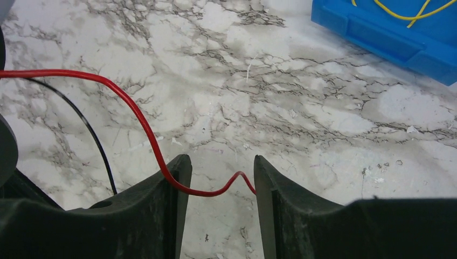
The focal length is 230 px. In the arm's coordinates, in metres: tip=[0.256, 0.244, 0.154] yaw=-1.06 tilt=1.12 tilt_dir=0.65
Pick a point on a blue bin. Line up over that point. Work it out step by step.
Blue bin: at (377, 38)
Where the gripper would land: (258, 171)
Error right in the picture ≈ 0.132 m
Error up in the picture ≈ 0.125 m
Picture right, in the arm's axes = (cos(yaw), sin(yaw)) = (cos(-1.06), sin(-1.06)) = (0.489, -0.872)
Picture up, in the arm's axes = (-sin(yaw), cos(yaw)) = (0.872, 0.489)
Move = error right × picture right + error up × picture up = 0.132 × (0.489, -0.872) + 0.125 × (0.872, 0.489) = (0.174, -0.054) m
New position = tip + move = (0.256, 0.244) + (0.174, -0.054) = (0.430, 0.190) m
Distance to move = √(0.174² + (-0.054)²) = 0.182 m
Already lined up (within 0.02 m)? 0.182 ≥ 0.02, so no
